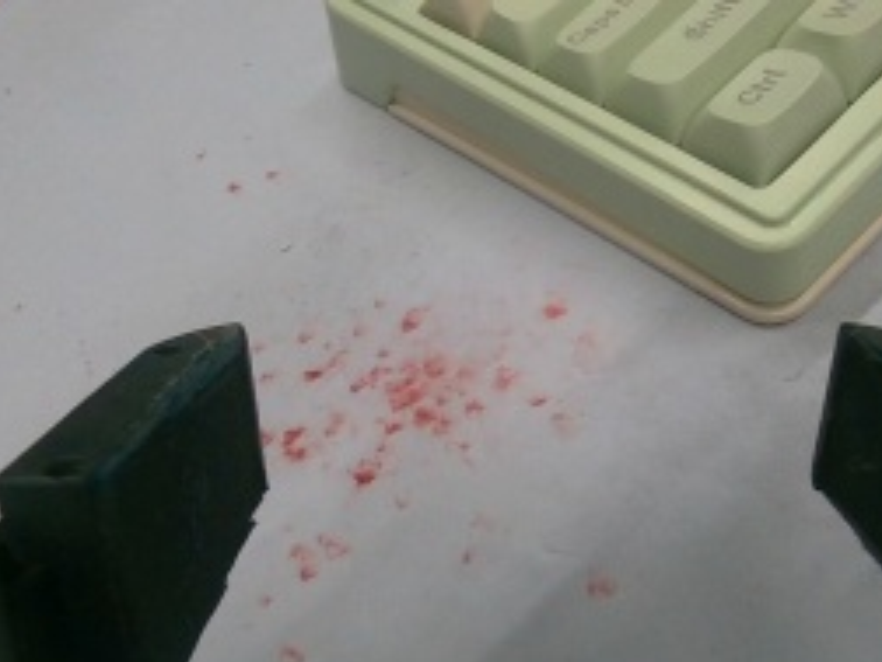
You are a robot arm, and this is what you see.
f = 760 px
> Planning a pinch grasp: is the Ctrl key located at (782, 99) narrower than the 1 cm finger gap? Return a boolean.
False
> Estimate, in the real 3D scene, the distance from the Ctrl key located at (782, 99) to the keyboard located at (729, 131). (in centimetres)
1.0 cm
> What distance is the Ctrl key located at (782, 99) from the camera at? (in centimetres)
Its depth is about 12.3 cm.
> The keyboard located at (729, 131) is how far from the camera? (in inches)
4.9 in or so.
